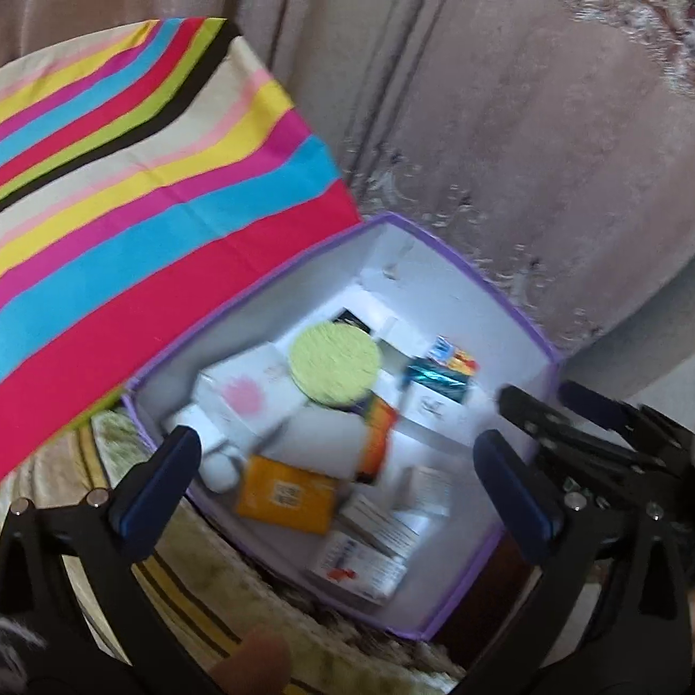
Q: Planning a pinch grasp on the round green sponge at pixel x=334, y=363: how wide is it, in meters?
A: ~0.079 meters
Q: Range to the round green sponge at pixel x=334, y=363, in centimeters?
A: ~29.0 centimeters
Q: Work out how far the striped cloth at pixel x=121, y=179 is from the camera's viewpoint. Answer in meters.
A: ~0.261 meters
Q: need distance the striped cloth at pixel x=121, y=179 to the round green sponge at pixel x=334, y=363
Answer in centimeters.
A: ~29.3 centimeters
